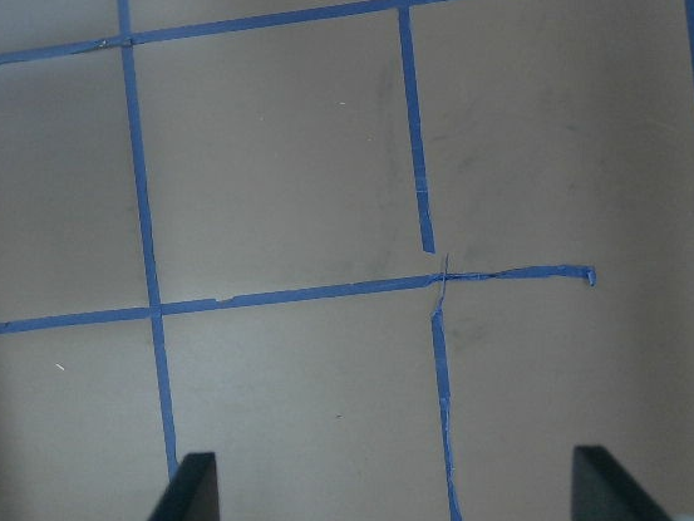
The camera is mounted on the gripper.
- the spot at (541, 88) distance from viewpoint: 48.7 centimetres.
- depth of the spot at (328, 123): 49.9 centimetres.
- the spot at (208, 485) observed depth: 13.8 centimetres.
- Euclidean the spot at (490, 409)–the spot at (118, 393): 32.7 centimetres.
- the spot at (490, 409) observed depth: 50.1 centimetres.
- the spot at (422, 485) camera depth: 50.8 centimetres.
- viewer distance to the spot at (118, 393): 52.1 centimetres.
